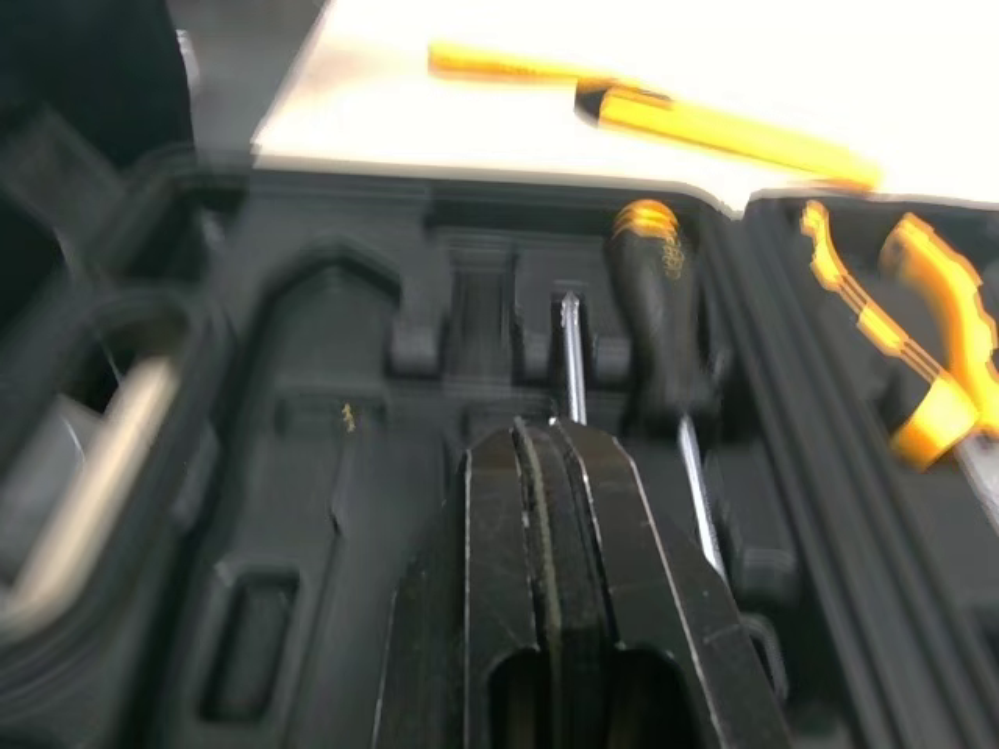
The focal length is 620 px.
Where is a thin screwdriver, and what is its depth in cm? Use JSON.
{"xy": [653, 276], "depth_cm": 17.7}
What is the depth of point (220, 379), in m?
0.150
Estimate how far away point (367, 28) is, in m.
0.356
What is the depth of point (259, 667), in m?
0.122
